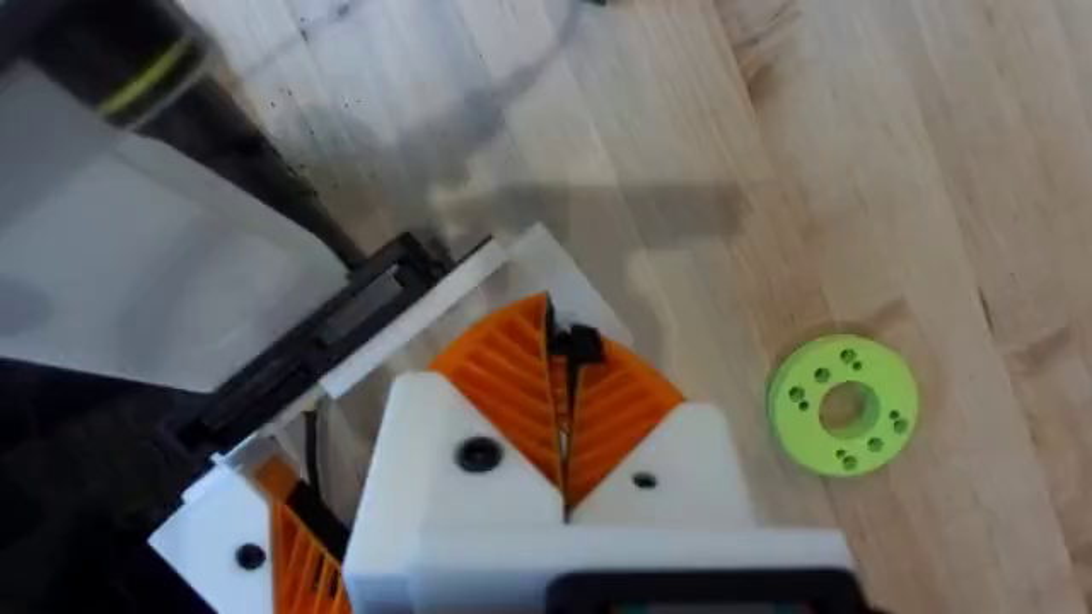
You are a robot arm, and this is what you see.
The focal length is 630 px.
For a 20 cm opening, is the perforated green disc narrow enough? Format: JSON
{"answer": true}
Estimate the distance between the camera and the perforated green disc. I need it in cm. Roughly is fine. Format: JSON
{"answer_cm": 39}
